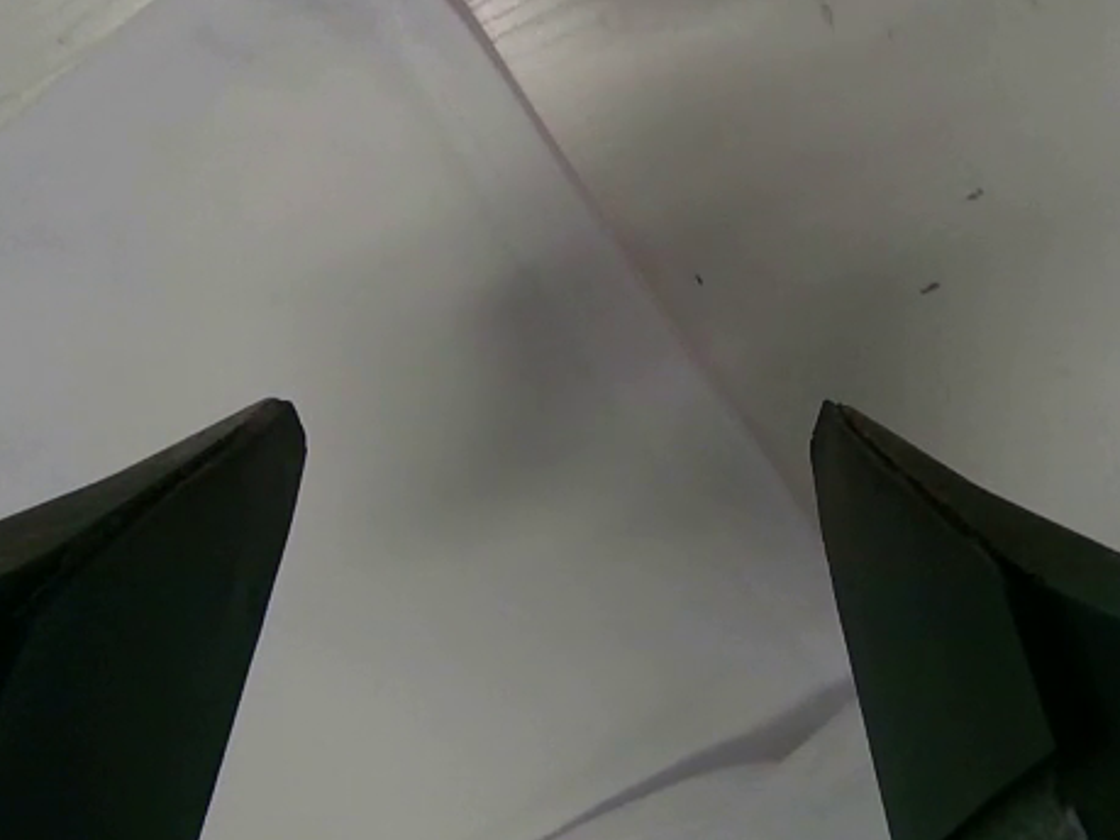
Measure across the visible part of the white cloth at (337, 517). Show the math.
Physical size ≈ 21.9 cm
Endpoints: (6, 132), (589, 809)
Size in the image = √((589 − 6)² + (809 − 132)²) = 893 px
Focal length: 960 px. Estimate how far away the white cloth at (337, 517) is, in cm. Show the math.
Distance = focal length × physical size ÷ size in the image = 960 × 21.9 ÷ 893 = 23.5 cm
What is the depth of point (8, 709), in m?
0.08
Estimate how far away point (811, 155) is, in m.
0.20
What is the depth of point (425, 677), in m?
0.24
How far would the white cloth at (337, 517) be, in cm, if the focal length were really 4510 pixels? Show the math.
Distance = focal length × physical size ÷ size in the image = 4510 × 21.9 ÷ 893 = 110.6 cm
